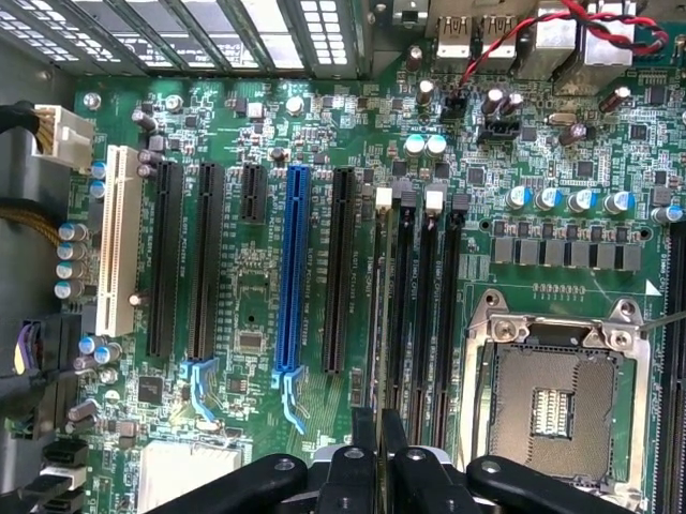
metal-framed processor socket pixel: x=552, y=403
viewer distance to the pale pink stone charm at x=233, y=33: not in the image
